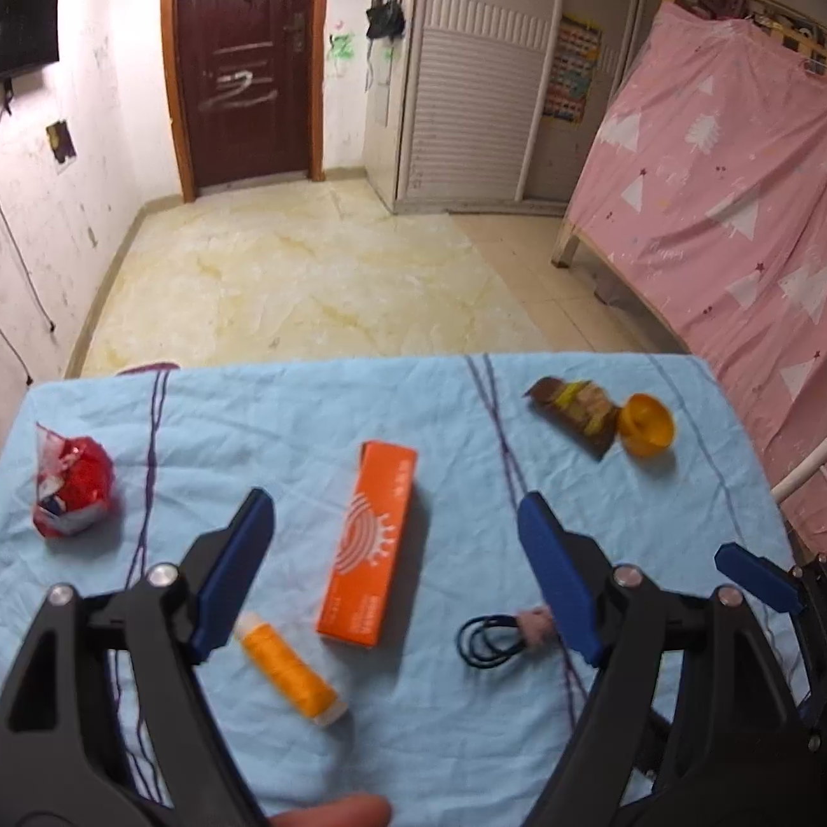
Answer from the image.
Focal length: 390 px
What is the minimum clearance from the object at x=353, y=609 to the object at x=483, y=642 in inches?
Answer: 1.4 inches.
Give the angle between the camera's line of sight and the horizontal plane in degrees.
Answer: 54°.
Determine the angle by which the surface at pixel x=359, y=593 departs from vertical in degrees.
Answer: 90°.
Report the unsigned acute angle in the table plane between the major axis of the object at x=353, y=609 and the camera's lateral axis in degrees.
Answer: 81°.
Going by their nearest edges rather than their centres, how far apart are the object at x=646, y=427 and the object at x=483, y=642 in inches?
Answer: 5.1 inches.
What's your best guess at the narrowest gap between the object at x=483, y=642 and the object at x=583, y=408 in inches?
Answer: 4.5 inches.
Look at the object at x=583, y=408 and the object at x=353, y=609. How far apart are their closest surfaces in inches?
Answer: 3.6 inches.
